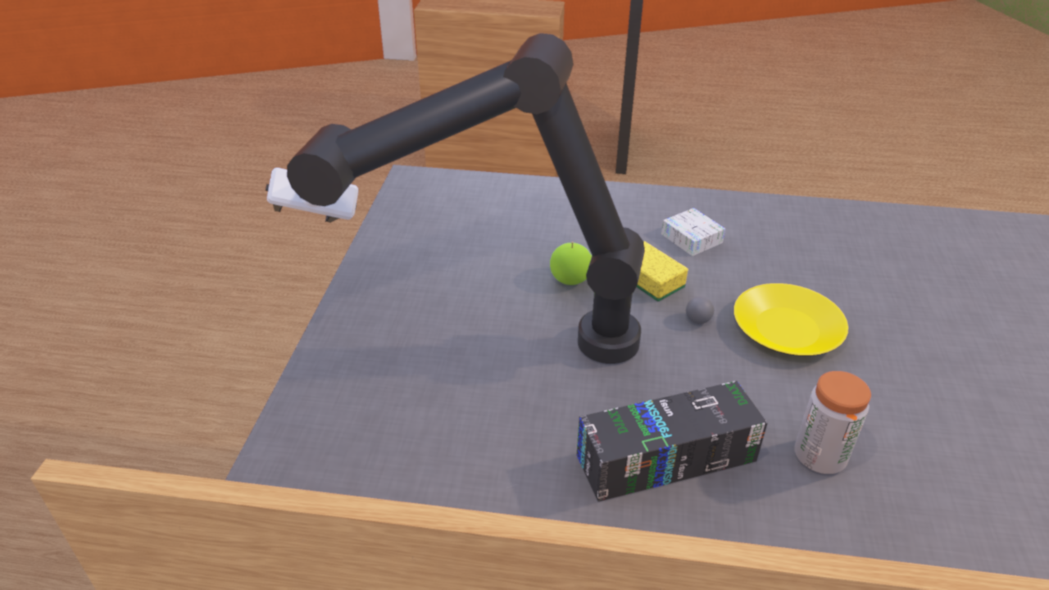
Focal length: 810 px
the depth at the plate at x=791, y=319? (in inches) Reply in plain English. The z-distance from the camera to the plate at x=791, y=319 is 46.0 in.
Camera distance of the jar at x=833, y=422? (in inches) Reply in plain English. The distance from the camera to the jar at x=833, y=422 is 35.3 in.
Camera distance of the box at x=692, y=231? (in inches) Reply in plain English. The image puts the box at x=692, y=231 at a depth of 51.1 in.
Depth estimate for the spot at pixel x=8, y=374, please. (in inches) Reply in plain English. The estimated depth of the spot at pixel x=8, y=374 from the camera is 89.7 in.
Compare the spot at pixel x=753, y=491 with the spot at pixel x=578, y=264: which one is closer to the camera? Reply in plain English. Between the spot at pixel x=578, y=264 and the spot at pixel x=753, y=491, the nearer to the camera turns out to be the spot at pixel x=753, y=491.
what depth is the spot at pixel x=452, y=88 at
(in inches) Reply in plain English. The camera sees the spot at pixel x=452, y=88 at a depth of 35.0 in.
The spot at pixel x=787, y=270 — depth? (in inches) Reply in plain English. The distance from the camera to the spot at pixel x=787, y=270 is 49.9 in.
